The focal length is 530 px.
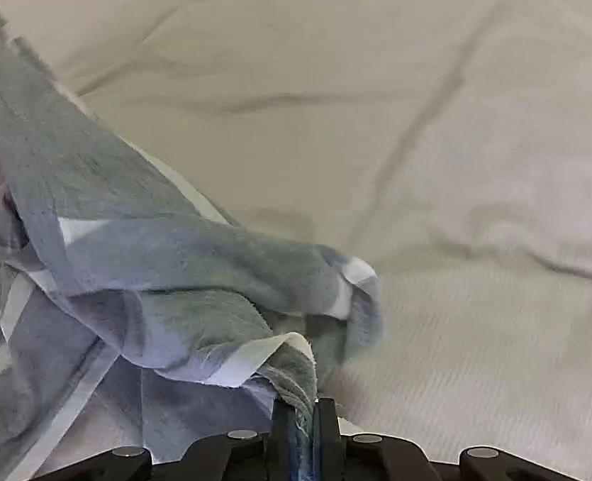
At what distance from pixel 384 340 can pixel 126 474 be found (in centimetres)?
20.5

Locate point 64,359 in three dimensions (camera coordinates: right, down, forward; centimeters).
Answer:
(-11.5, 5.6, 24.0)

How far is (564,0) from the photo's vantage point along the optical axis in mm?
419

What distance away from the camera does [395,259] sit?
29.5 centimetres

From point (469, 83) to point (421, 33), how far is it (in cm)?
6.7

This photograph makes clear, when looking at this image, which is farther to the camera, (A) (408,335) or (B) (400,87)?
(B) (400,87)

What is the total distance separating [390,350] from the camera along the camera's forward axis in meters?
0.263

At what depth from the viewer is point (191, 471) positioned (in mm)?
79

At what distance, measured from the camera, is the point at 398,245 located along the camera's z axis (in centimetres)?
30.1

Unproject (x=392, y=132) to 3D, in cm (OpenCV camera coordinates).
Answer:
(6.5, -7.4, 35.2)

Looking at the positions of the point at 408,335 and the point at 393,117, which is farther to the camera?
the point at 393,117

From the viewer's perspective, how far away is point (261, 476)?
3.60 inches

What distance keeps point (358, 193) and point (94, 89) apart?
243 millimetres

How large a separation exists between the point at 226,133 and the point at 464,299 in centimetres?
19.7

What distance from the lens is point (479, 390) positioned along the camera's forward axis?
0.244 meters

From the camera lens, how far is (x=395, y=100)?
0.367 meters
